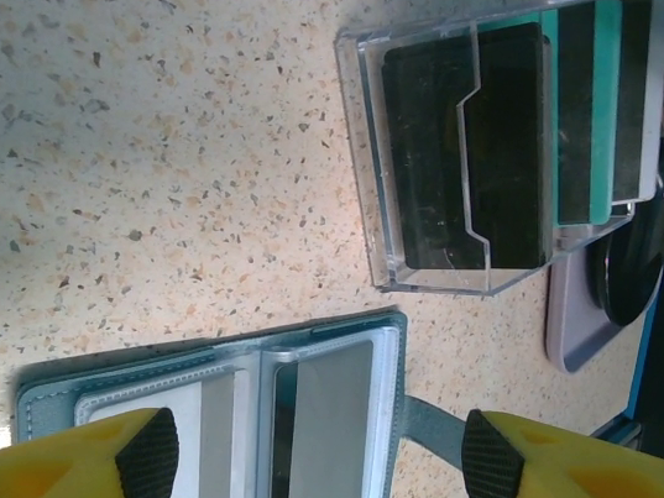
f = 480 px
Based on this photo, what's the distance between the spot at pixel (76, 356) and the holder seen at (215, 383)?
About 4.3 centimeters.
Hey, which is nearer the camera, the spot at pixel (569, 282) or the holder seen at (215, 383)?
The holder seen at (215, 383).
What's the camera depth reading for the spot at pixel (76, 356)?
About 13.2 centimeters.
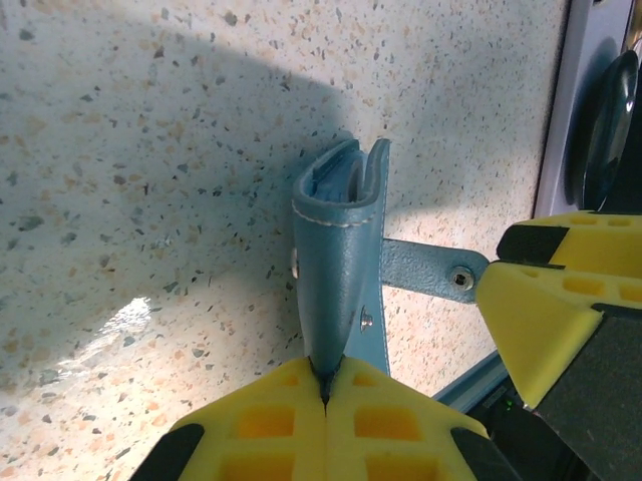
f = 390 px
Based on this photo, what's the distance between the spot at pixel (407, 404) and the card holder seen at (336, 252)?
About 3.0 centimeters.
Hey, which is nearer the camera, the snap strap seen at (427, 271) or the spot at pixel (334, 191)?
The spot at pixel (334, 191).
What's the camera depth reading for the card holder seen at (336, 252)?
About 7.4 centimeters.
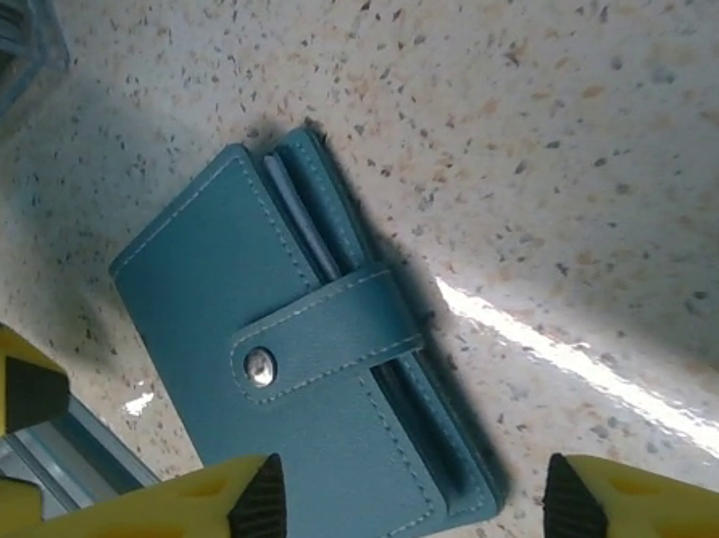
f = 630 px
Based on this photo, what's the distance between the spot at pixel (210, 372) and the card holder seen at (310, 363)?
About 3.7 centimeters.
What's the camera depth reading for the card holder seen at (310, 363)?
About 15.0 centimeters.
